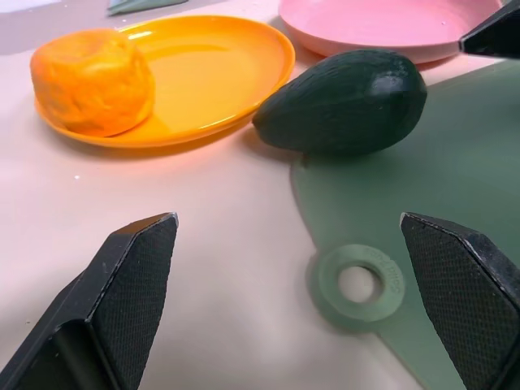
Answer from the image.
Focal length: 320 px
Input: Grasp planning: width of the dark green avocado? (in centimeters) Digits only.
Output: 5.1
Input: what is distance of the dark green avocado to the camera
(in centimeters) Digits only.
Output: 15.3
Input: Longest visible extent of the dark green avocado? (in centimeters) Digits only.
Output: 8.3
